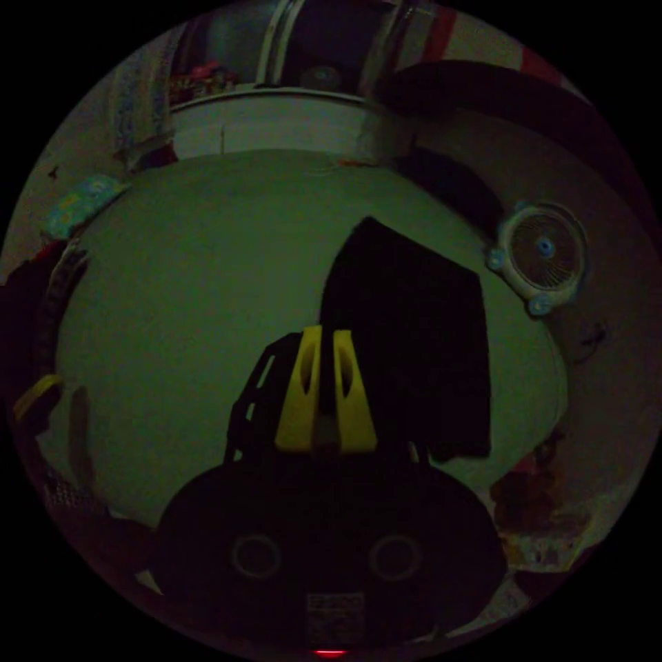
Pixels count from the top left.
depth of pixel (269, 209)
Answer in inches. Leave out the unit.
16.6
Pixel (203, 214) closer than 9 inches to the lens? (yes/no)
No
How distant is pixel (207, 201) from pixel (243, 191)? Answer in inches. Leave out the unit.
4.7
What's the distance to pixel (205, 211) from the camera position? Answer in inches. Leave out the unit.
15.7
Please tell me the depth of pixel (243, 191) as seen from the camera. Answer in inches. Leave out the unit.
18.7
